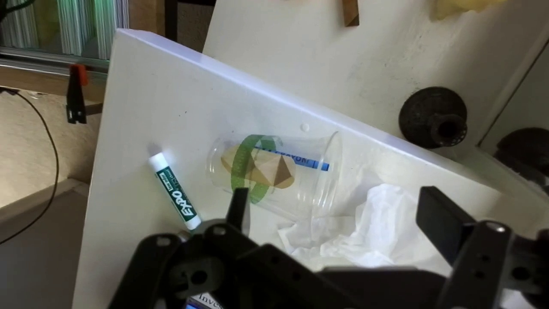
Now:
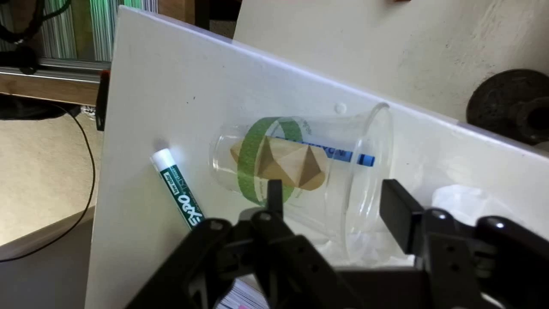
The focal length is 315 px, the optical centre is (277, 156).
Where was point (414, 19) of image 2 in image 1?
[360, 41]
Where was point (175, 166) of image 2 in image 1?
[168, 167]
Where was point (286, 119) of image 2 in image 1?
[267, 137]
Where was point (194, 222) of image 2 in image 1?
[185, 213]
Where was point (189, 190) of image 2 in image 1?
[181, 187]
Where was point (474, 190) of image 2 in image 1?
[395, 188]
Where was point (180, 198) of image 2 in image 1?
[174, 193]
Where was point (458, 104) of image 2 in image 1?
[393, 111]
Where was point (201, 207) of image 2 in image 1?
[191, 200]
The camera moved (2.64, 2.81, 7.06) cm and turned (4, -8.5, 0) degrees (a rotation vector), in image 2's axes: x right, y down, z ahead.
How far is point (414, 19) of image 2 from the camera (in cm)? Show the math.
In image 1: (360, 41)
Lens distortion: small
Without the rotation = (360, 41) rotated by (-4, 8.5, 0) degrees = (410, 60)
Parallax in y = 60 - 19 = 41 px
Pixels from centre = 60 - 156 = -96 px
Depth = (focal length * move down - pixels from centre * move ahead) / parallax = (315 * 2.81 - (-96) * 7.06) / 41 = (885.15 - (-677.76)) / 41 = 1562.91 / 41 = 38.1 cm
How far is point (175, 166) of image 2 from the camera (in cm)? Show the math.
In image 1: (168, 167)
Lens distortion: small
Without the rotation = (168, 167) rotated by (-4, 8.5, 0) degrees = (218, 188)
Parallax in x = 218 - 175 = 43 px
Pixels from centre = 218 - 277 = -59 px
Depth = (focal length * move right - pixels from centre * move ahead) / parallax = (315 * 2.64 - (-59) * 7.06) / 43 = (831.6 - (-416.54)) / 43 = 1248.14 / 43 = 29.0 cm
